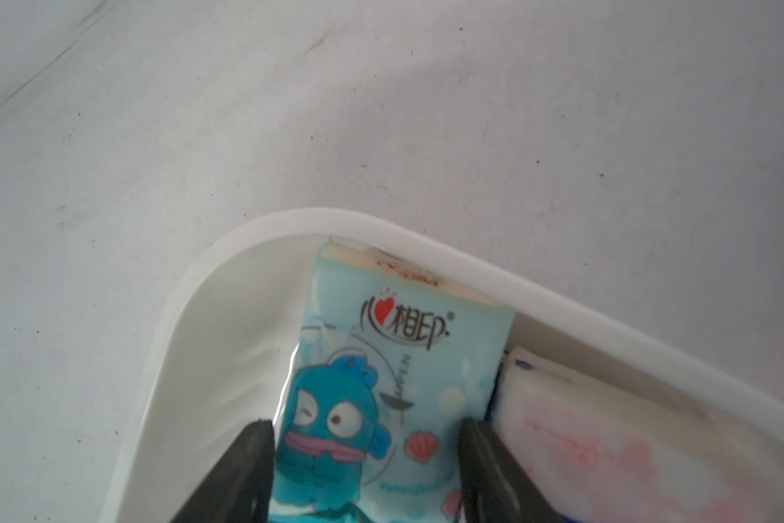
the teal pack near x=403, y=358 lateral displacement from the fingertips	0.7 cm to the right.
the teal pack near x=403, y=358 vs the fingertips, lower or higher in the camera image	Higher.
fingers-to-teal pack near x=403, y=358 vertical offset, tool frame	2.2 cm up.
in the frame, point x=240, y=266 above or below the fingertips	Above.
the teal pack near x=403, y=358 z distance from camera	8.9 cm.
